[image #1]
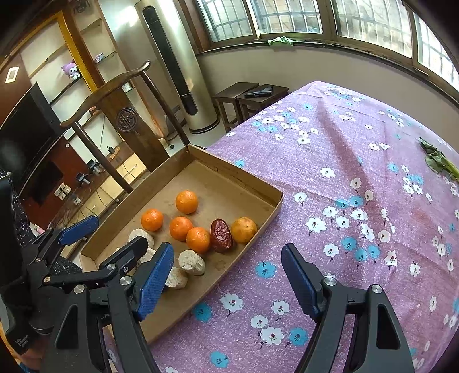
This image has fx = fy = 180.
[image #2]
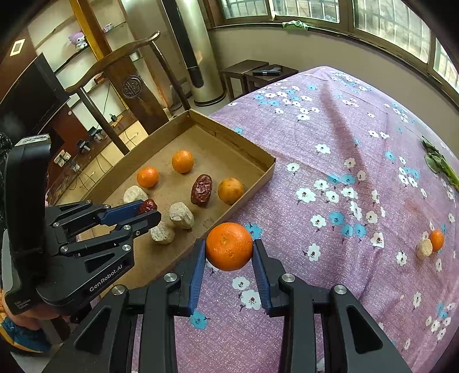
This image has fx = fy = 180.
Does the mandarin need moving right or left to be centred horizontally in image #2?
Right
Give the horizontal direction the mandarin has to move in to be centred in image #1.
Right
